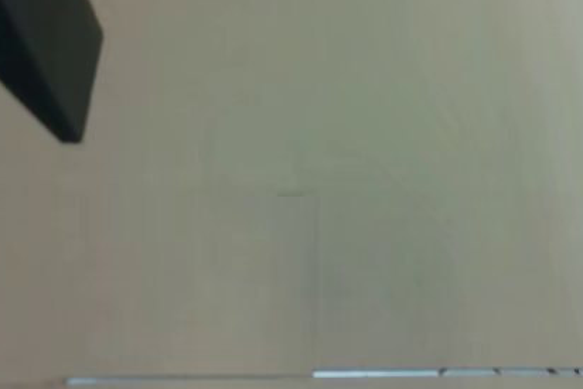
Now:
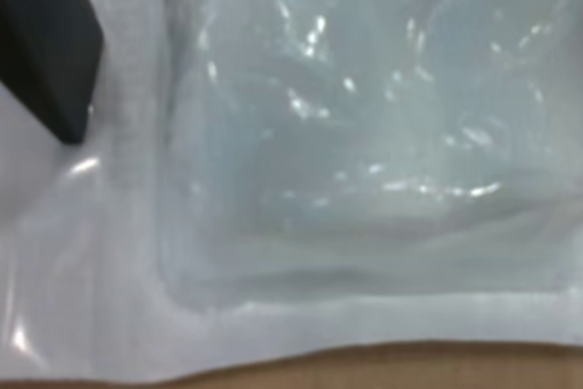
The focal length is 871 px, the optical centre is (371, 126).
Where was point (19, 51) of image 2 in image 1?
on the gripper
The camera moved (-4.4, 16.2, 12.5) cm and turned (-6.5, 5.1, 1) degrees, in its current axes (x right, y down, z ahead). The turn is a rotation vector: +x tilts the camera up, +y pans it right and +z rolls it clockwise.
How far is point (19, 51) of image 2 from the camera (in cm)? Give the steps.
Same point in image 1: it moves with the camera, so can't triangulate
Estimated depth ≈ 9.5 cm
